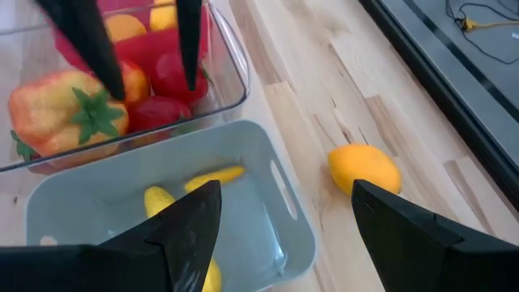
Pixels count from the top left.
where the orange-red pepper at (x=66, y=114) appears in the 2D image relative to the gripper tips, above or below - above
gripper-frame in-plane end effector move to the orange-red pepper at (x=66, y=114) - left 156 mm, up 12 mm
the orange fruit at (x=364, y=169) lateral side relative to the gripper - right
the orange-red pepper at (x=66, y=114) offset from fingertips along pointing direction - 93 mm
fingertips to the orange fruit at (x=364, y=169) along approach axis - 137 mm
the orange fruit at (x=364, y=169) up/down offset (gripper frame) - down 53 mm
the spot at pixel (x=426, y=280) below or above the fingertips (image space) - below
